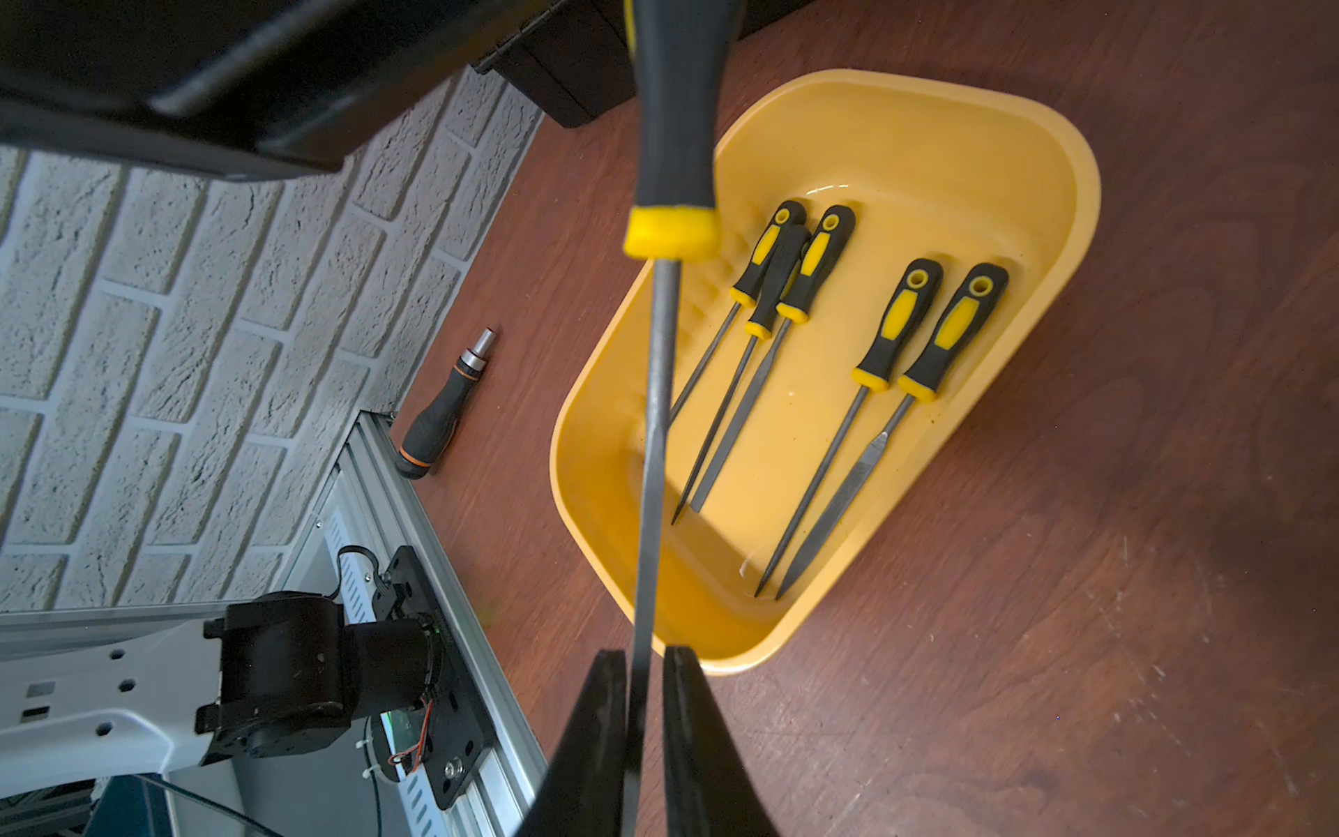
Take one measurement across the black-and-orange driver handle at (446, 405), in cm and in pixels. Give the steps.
Physical size ≈ 14.9 cm
Opposite edges: (405, 475), (492, 331)
Apparent size = √((492 − 405)² + (475 − 331)²) = 168 px
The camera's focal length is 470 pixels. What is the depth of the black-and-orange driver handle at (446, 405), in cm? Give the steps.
Distance = focal length × physical size ÷ apparent size = 470 × 14.9 ÷ 168 = 41.7 cm
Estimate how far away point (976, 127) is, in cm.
18.5
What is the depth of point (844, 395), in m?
0.240
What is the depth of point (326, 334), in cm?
50.6
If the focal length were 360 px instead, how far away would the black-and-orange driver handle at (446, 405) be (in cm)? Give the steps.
Distance = focal length × physical size ÷ apparent size = 360 × 14.9 ÷ 168 = 31.9 cm
